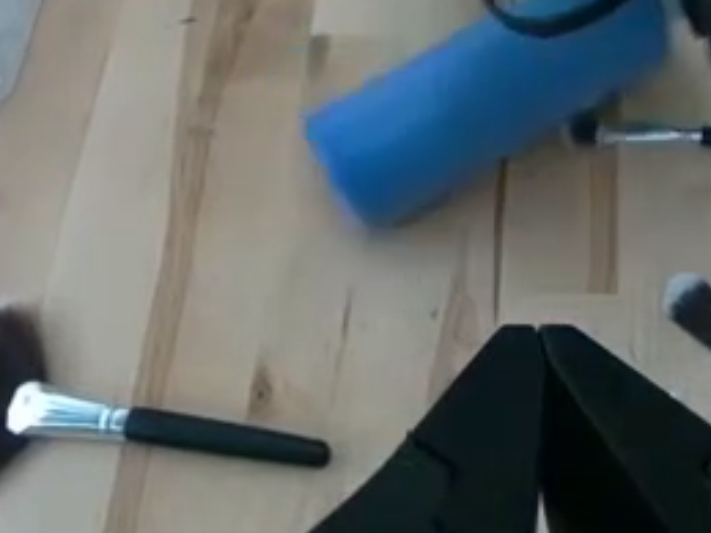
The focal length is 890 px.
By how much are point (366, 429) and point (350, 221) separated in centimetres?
8.1

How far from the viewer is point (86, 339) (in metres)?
0.350

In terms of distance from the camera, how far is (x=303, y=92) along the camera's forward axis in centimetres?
37.3

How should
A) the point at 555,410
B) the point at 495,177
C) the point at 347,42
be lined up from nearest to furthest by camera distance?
the point at 555,410 → the point at 495,177 → the point at 347,42

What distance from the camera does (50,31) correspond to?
40.6cm

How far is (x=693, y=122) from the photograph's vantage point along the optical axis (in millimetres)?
337

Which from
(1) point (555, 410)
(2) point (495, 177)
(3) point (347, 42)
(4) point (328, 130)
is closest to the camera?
(1) point (555, 410)

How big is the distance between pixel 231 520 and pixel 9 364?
103 millimetres

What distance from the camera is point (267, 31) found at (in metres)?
0.387

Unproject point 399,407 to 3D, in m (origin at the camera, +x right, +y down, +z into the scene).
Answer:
(0.016, 0.050, 0.320)

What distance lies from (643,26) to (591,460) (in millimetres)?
267

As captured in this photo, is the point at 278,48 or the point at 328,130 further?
the point at 278,48

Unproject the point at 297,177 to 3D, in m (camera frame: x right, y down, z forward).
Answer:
(-0.022, -0.036, 0.359)

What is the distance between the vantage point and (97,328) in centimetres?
35.1

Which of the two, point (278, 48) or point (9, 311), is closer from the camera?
point (9, 311)

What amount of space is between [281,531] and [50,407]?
95 millimetres

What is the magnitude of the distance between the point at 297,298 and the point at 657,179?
0.145 meters

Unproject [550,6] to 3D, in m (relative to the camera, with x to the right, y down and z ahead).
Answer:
(0.071, -0.094, 0.311)

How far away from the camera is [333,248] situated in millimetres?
346

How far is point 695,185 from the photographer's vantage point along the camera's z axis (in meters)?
0.329

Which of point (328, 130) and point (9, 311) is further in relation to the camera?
point (9, 311)

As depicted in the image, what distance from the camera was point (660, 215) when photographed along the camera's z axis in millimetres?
327

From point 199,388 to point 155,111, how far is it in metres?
0.122
